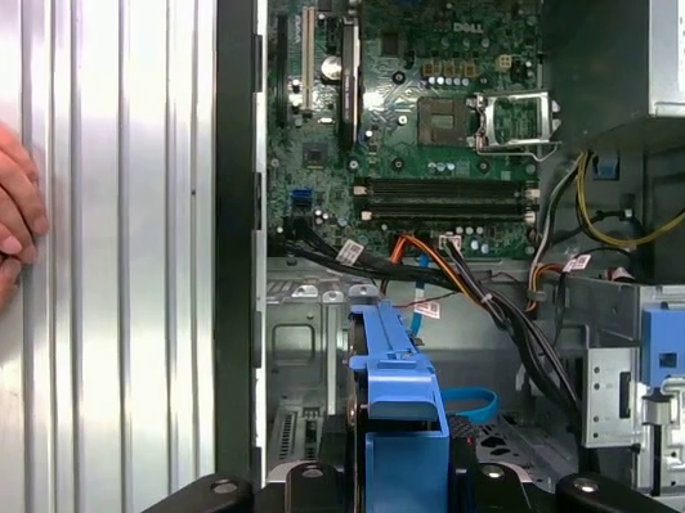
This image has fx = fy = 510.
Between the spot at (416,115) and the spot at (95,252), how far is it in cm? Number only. 30.0
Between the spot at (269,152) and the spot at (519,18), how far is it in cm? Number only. 24.9
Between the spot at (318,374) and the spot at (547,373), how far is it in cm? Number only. 19.5
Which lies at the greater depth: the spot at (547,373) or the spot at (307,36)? spot at (307,36)
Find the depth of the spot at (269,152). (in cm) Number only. 42.9
